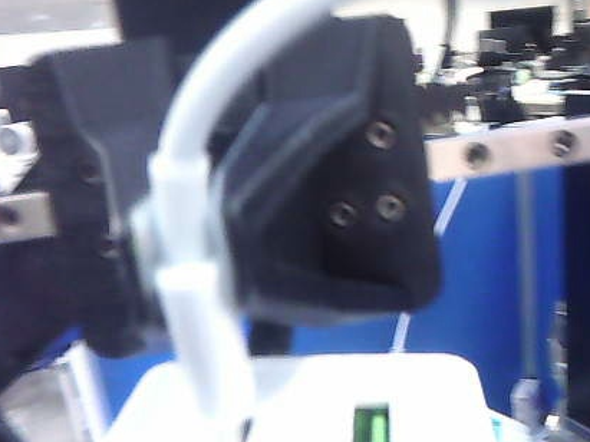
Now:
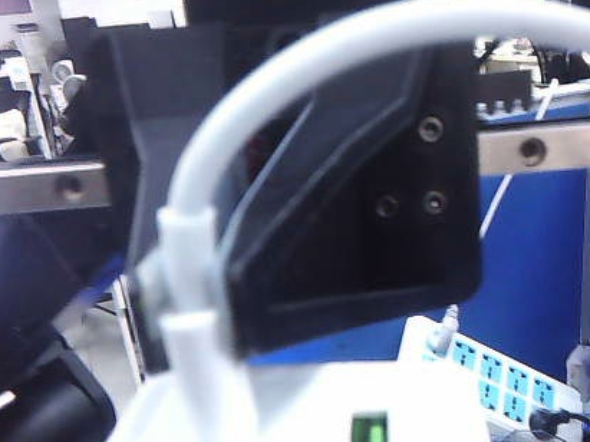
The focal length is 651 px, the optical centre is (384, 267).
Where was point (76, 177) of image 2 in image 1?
moved
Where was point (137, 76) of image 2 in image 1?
moved
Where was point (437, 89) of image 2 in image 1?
moved
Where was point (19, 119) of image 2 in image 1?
out of view
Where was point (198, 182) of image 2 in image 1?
moved
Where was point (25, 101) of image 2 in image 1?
out of view
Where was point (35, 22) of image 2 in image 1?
out of view
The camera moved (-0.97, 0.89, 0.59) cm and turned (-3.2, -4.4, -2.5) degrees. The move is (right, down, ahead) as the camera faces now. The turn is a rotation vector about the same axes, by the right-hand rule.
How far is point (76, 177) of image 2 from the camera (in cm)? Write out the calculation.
In image 1: it moved, so can't triangulate
Depth by eye ≈ 17.3 cm
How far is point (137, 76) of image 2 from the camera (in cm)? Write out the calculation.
In image 1: it moved, so can't triangulate
Depth by eye ≈ 13.7 cm
